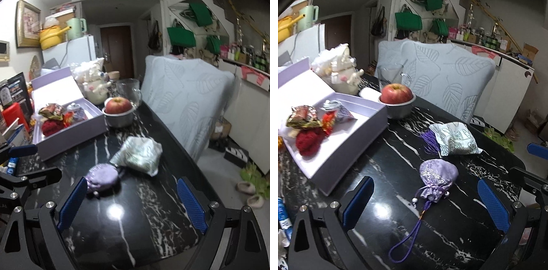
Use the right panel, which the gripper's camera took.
Q1. Can you tell how far the apple at pixel (x=396, y=96) is from the camera in inches? A rough figure will do. Return JSON.
A1. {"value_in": 11}

Q2. Can you tell how far the black marble-look desk at pixel (x=383, y=158) is from the camera in inches? A rough figure will do. Return JSON.
A2. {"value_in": 10}

Q3. Can you tell how far the pale leaf-print pouch at pixel (x=456, y=138) is from the camera in inches? A rough figure will do. Return JSON.
A3. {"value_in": 9}

Q4. Can you tell how far the purple drawstring pouch at pixel (x=437, y=179) is from the camera in inches? A rough figure will do. Return JSON.
A4. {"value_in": 7}

Q5. Can you tell how far the surface at (x=401, y=212) is from the camera in inches? A rough figure will do. Return JSON.
A5. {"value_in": 7}

